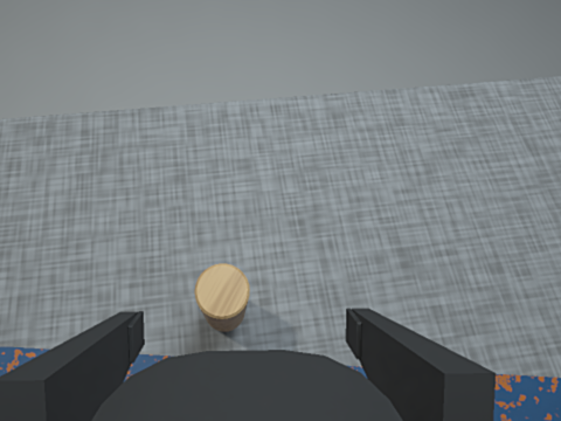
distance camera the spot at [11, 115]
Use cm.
about 119.8 cm
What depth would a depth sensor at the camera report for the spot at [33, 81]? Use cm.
about 125.7 cm
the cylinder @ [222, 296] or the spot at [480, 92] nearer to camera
the cylinder @ [222, 296]
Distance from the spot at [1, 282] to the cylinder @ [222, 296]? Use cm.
about 19.0 cm
